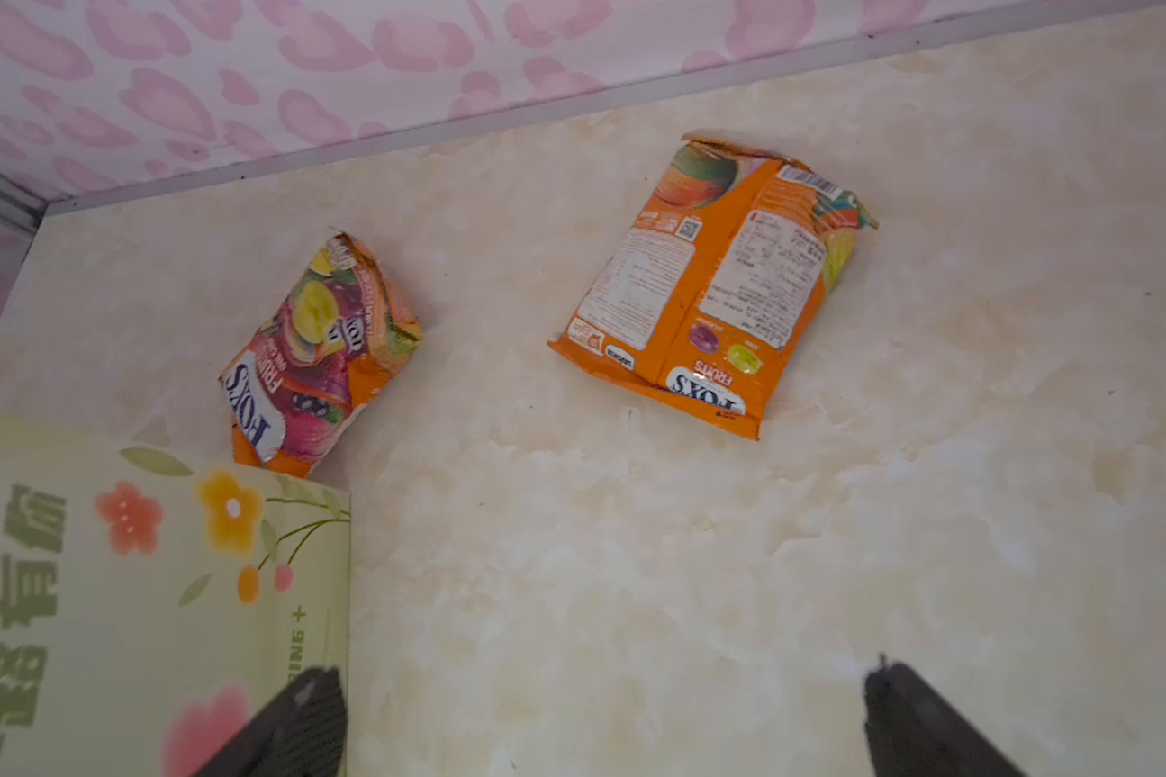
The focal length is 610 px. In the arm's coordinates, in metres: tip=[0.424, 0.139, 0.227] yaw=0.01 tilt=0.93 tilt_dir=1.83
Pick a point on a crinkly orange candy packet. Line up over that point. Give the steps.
Crinkly orange candy packet: pixel (712, 284)
Where the gripper would land: (750, 670)
Gap right in the picture: about 0.002 m
Gap up in the picture: about 0.173 m
Picture right, in the arm's axes = (cos(yaw), sin(yaw)) = (cos(0.01), sin(0.01)) = (1.000, 0.010)
Picture up, in the arm's axes = (-sin(yaw), cos(yaw)) = (-0.010, 1.000)
Move = gap right * picture right + gap up * picture up = 0.002 * (1.000, 0.010) + 0.173 * (-0.010, 1.000) = (0.000, 0.173) m
New position = tip + move = (0.424, 0.139) + (0.000, 0.173) = (0.424, 0.312) m
Length of the move = sqrt(0.000^2 + 0.173^2) = 0.173 m
Already lined up (within 0.02 m)? 0.173 >= 0.02, so no
